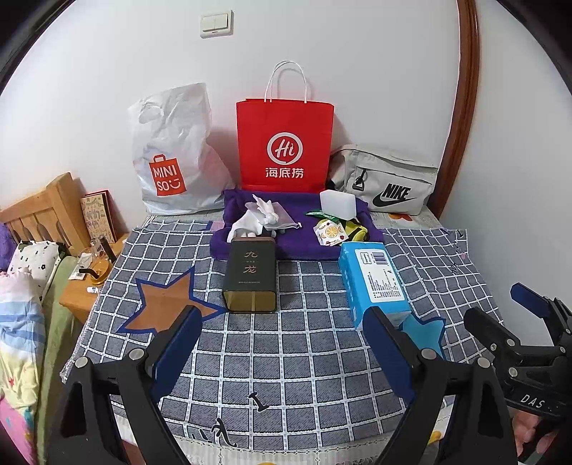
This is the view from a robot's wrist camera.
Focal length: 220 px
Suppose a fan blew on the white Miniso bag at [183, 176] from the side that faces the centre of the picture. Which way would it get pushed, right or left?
Left

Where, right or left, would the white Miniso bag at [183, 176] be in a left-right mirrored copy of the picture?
Right

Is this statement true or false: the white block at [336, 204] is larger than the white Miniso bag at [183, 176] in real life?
False

